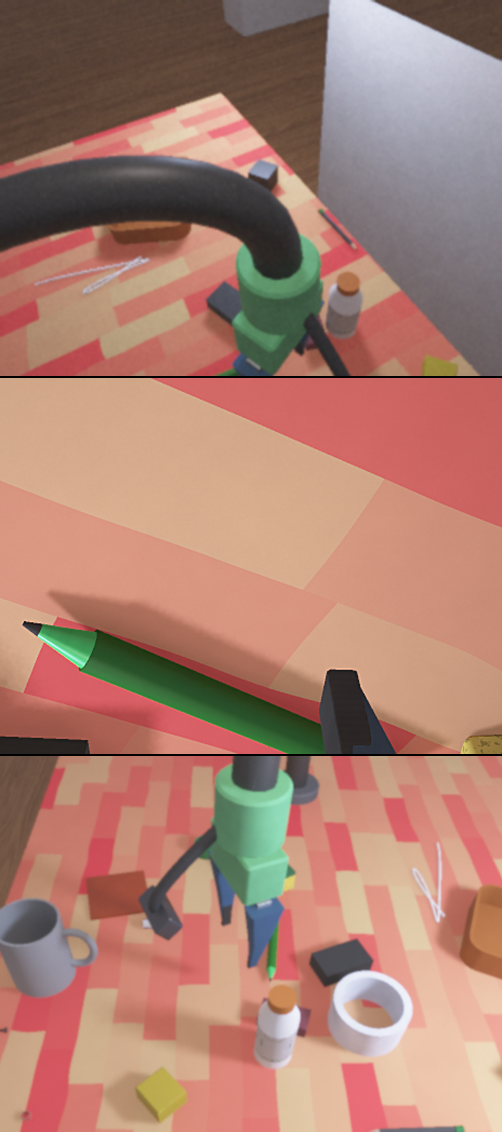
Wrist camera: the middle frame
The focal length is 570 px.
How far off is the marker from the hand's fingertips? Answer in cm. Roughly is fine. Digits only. 7
